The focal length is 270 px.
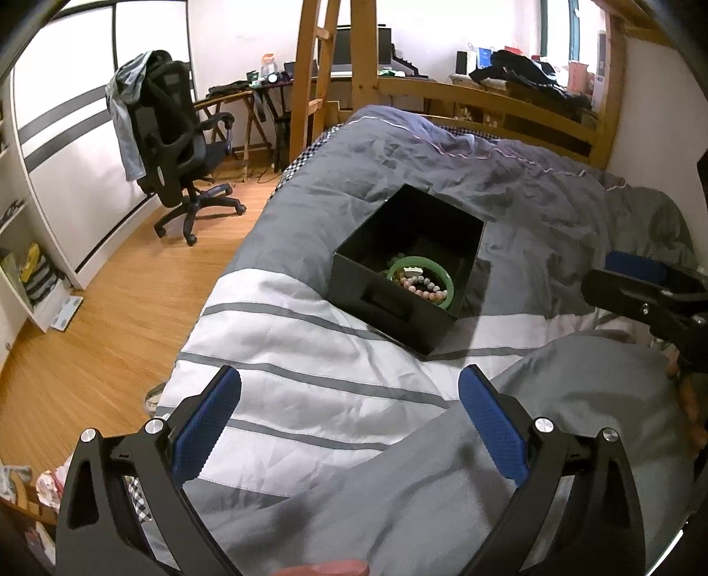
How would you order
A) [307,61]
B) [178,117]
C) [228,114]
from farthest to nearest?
[228,114]
[178,117]
[307,61]

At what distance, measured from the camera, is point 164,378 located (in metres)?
0.771

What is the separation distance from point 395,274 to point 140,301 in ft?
4.165

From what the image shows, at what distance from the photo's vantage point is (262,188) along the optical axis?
5.590ft

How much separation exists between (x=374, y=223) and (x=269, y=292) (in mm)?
129

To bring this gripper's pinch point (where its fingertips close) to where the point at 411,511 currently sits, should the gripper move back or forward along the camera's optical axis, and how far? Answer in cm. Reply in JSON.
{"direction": "back", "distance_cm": 2.0}

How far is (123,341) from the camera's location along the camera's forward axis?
2.816 feet

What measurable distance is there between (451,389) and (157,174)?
1.473m

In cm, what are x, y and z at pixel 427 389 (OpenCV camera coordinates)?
(6.3, 7.9, 21.4)

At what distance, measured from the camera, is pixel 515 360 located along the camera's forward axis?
23.2cm

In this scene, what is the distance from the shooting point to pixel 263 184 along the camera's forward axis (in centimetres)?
175.9

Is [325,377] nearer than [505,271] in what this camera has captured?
Yes

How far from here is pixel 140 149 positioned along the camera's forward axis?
0.853 m

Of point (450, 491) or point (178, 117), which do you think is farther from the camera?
point (178, 117)

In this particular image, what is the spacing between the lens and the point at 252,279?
0.245 metres

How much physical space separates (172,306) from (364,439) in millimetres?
1124

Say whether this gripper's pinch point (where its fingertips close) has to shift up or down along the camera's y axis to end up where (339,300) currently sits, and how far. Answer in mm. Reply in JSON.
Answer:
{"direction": "up", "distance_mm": 29}

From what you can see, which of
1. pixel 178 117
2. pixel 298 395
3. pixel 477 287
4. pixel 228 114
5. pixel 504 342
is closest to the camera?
pixel 298 395

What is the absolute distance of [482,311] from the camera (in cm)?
28.1

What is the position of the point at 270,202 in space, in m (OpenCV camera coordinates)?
(-0.118, -0.134, 0.369)

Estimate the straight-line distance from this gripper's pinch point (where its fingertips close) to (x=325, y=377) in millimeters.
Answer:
84

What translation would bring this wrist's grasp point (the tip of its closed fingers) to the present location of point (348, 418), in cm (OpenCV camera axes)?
(-0.2, 5.9, 6.3)

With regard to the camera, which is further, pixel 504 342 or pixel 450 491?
pixel 504 342

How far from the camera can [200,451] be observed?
2.73 inches

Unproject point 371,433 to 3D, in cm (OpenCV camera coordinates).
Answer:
(1.5, 10.8, 19.3)

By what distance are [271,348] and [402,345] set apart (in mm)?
117

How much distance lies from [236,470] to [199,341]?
115mm
